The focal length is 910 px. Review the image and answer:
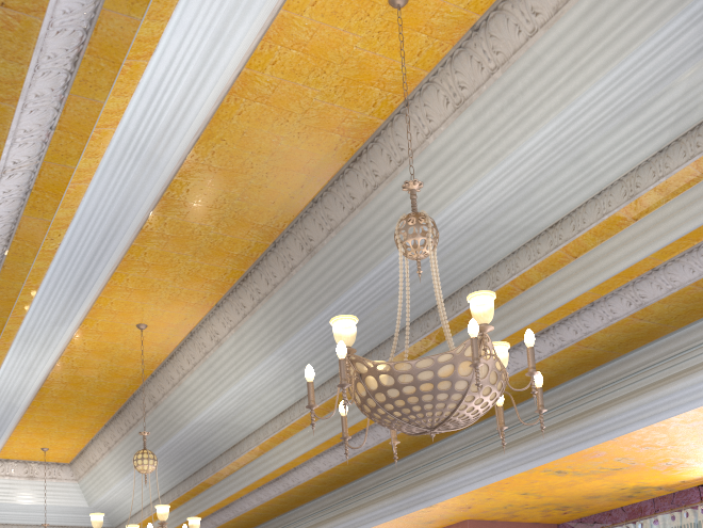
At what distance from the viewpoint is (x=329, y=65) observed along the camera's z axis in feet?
16.9

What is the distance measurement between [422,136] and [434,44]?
517 mm

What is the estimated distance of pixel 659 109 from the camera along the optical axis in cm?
468

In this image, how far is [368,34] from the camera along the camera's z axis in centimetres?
499

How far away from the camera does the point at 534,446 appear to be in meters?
6.09

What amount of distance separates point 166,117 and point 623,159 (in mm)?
2228

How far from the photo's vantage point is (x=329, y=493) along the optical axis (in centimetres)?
895

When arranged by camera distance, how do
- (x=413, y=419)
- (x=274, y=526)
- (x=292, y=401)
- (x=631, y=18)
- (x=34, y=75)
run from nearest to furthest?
(x=34, y=75) < (x=413, y=419) < (x=631, y=18) < (x=292, y=401) < (x=274, y=526)

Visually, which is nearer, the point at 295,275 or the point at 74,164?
the point at 74,164

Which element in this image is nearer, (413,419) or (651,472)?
(413,419)

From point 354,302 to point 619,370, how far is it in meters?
1.84

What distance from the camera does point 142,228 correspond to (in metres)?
6.46

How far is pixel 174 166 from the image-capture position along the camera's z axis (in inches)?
214

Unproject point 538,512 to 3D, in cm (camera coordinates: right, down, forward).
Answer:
(163, 208, 768)

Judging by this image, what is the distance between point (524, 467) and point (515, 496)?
88cm

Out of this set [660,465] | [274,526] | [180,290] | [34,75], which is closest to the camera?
[34,75]

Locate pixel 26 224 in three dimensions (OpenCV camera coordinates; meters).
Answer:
(-1.43, -0.16, 4.23)

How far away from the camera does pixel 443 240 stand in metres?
5.80

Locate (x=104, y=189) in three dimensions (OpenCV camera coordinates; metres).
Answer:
(-1.27, -0.36, 5.05)

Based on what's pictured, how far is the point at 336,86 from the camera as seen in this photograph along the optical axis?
532 centimetres

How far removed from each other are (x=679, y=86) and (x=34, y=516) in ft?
32.4

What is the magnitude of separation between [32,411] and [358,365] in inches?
268

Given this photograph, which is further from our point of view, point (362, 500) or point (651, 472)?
point (362, 500)
